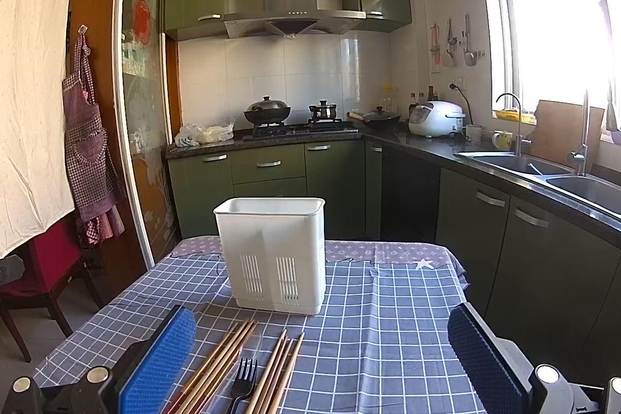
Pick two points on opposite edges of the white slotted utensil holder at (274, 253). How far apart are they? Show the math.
Physical span ≈ 16.7 cm
Edge pixels: (269, 197), (269, 311)
Apparent span = 311 - 197 = 114 px
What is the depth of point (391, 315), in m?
0.43
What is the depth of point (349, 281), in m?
0.52
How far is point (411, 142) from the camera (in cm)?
153.4
